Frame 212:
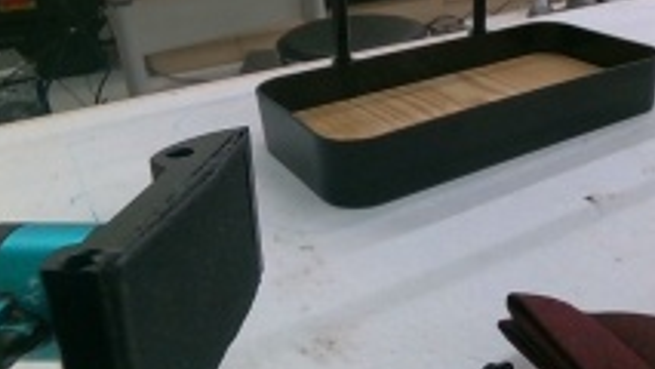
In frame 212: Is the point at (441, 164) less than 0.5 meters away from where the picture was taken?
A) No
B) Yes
B)

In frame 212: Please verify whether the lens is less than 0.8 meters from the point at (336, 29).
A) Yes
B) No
A)

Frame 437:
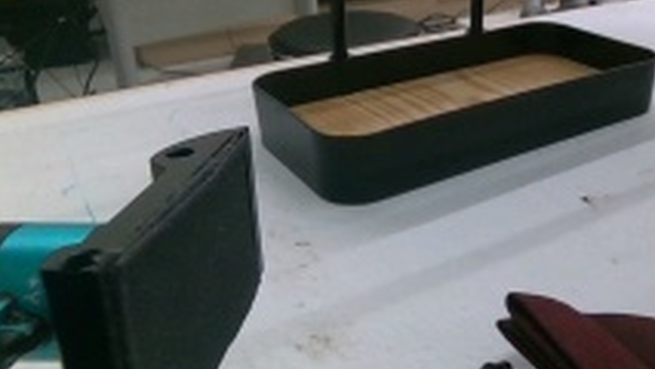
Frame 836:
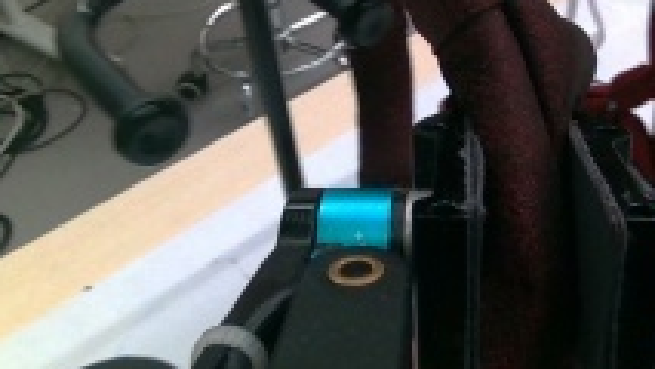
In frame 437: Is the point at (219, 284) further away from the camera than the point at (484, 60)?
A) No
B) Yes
A)

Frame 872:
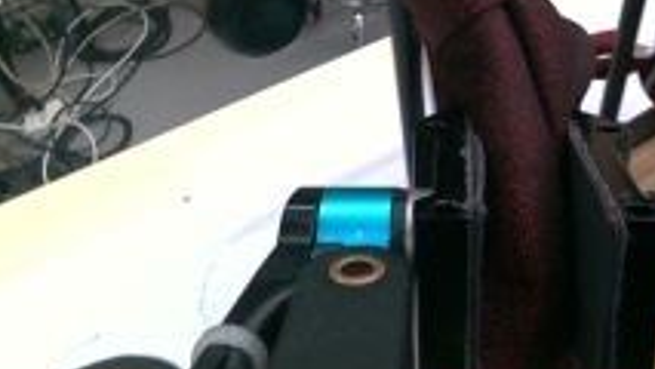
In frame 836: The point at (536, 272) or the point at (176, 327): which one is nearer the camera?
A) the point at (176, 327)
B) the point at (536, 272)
B)

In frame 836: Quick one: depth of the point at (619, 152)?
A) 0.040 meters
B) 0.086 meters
B)

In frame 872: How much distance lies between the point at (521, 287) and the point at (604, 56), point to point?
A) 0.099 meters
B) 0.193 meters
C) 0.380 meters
B)

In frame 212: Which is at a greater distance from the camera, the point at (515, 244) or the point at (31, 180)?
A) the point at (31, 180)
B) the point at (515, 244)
A)

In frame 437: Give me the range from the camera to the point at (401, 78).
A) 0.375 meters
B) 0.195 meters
A)

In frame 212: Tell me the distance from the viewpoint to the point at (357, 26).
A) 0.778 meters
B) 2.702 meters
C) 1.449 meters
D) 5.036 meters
C)

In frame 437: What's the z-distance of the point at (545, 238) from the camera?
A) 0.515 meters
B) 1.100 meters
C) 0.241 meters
C)

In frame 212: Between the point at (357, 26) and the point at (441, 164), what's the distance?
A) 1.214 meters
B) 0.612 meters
A)

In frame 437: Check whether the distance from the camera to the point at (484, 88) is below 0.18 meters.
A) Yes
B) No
B)

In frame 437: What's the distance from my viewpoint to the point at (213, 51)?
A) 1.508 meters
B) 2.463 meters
B)

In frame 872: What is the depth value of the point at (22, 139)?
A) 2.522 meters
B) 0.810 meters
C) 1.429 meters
C)

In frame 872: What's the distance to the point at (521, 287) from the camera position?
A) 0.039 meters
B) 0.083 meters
B)

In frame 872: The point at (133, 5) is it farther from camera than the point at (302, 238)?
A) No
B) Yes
B)

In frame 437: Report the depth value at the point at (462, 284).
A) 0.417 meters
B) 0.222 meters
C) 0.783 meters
B)

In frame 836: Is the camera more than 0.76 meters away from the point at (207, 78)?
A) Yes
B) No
A)

